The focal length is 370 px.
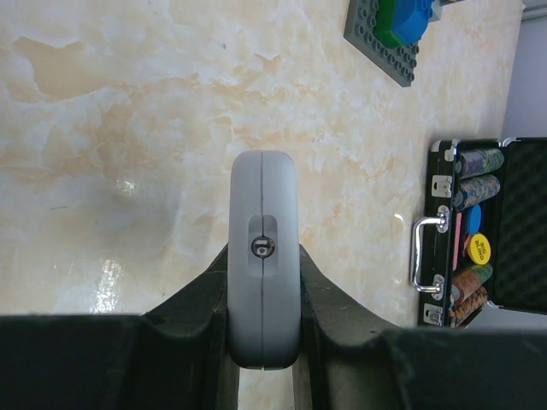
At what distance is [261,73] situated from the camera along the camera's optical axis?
0.276 m

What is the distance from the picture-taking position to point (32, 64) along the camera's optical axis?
6.79 inches

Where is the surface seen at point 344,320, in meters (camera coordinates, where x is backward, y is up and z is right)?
(-0.080, -0.025, 0.015)

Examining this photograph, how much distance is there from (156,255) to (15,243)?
78 mm

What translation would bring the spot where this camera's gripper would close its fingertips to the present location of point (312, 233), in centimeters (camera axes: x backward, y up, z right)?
(-19.4, -0.7, 3.9)

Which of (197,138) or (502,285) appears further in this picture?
(502,285)

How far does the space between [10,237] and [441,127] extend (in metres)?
0.522

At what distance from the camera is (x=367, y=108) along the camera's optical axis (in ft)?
1.261

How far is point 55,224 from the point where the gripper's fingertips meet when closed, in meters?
0.117

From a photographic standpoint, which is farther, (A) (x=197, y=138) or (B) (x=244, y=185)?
(A) (x=197, y=138)

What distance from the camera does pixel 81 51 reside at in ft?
0.614

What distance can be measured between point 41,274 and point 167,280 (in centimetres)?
7.5

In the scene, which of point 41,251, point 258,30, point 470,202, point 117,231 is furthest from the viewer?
point 470,202

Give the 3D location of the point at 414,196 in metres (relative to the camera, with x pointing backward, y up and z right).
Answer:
(-0.491, 0.011, 0.186)

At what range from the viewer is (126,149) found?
0.690 feet

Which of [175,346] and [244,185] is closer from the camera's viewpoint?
[175,346]

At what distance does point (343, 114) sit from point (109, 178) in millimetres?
229

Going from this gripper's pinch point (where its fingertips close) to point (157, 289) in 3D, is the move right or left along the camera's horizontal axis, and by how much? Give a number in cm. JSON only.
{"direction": "left", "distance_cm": 7.1}

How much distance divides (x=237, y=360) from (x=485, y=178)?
23.53 inches

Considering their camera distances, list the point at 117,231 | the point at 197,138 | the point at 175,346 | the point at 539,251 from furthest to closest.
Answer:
the point at 539,251
the point at 197,138
the point at 117,231
the point at 175,346

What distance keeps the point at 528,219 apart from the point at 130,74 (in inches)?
26.54

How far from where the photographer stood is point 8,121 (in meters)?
0.169

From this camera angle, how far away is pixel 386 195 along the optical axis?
434mm

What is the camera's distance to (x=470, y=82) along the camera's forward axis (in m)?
0.590

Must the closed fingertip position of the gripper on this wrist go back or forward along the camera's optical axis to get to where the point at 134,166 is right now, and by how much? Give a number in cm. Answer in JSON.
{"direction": "forward", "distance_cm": 6.6}

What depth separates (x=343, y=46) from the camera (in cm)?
34.4

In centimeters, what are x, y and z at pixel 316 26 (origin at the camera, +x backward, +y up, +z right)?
(-31.4, 15.2, 3.7)
